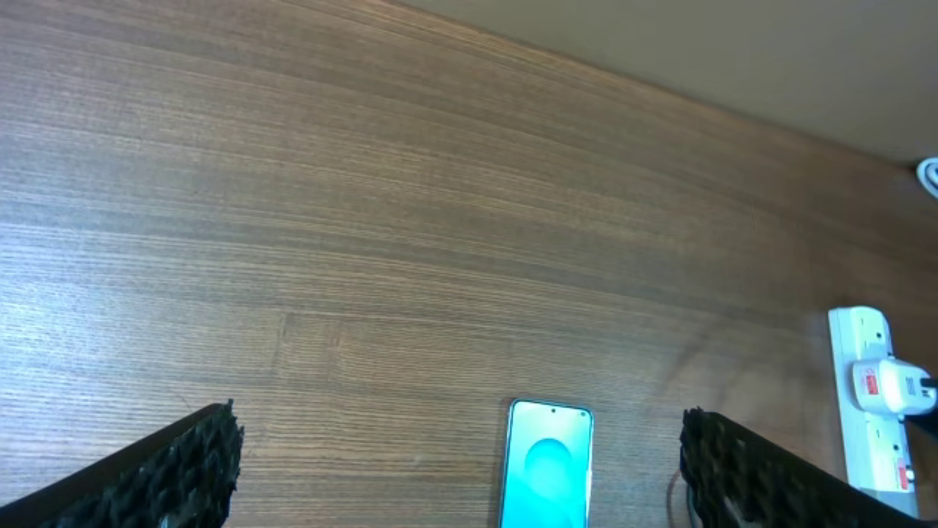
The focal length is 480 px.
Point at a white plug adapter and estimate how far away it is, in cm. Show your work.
Location: (890, 387)
Endpoints: (893, 358), (893, 417)
Apparent size = 417 - 358 = 59 px
Real size ~ 5.3 cm
Distance = focal length * real size / apparent size = 480 * 5.3 / 59 = 43.1 cm
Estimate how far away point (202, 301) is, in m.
0.317
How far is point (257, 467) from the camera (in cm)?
30.2
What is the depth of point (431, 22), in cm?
43.3
